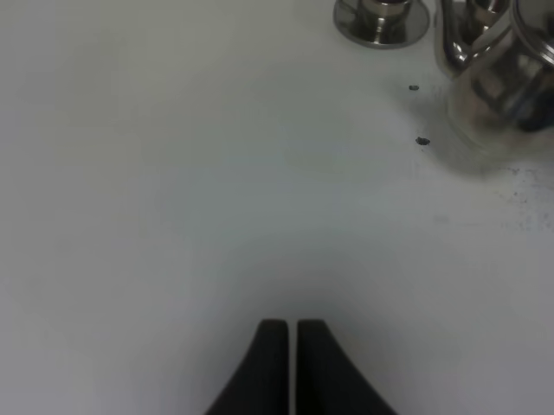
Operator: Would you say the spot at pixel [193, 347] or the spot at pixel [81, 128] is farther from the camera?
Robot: That's the spot at pixel [81, 128].
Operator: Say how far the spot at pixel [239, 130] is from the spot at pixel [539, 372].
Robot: It's about 0.261 meters.
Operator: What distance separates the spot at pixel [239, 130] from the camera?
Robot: The depth is 0.408 meters.
